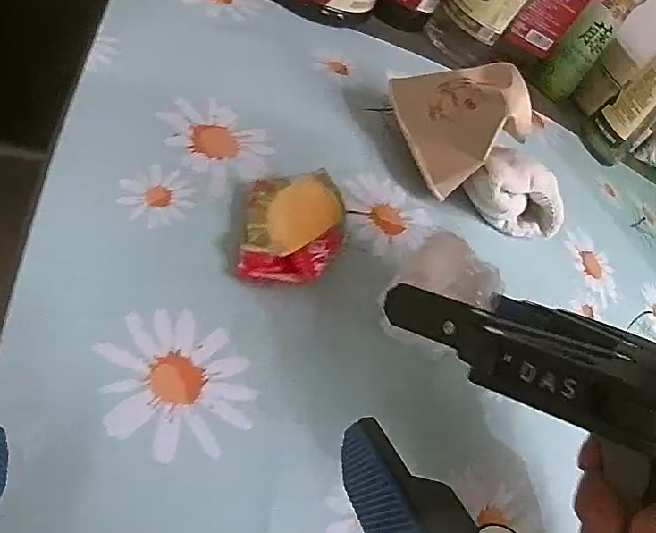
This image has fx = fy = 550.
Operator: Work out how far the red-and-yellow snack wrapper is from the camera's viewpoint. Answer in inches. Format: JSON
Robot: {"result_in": 10.1}
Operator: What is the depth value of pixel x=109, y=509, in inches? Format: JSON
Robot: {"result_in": 7.0}
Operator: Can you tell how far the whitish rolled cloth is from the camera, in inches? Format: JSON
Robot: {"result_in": 12.8}
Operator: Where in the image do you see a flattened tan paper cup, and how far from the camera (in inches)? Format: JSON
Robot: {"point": [454, 117], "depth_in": 12.3}
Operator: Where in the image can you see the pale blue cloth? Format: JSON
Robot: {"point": [86, 493]}
